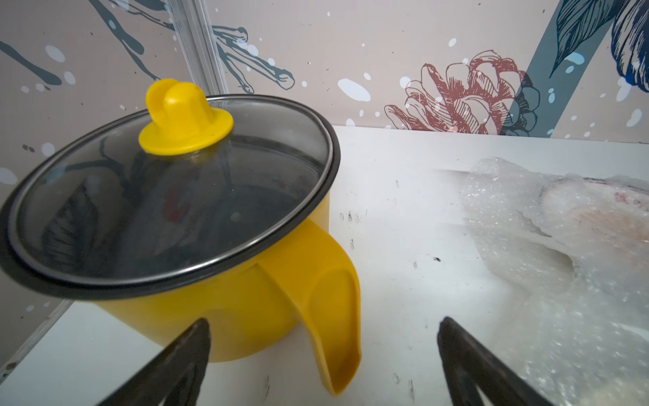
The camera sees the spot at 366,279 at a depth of 207 millimeters.
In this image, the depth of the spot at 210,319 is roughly 115 millimeters.
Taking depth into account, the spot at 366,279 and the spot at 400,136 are 270 millimeters apart.
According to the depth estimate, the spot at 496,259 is 219 millimeters from the camera.
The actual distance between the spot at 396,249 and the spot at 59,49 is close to 389 millimeters.
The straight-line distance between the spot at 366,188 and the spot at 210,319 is 228 millimeters.
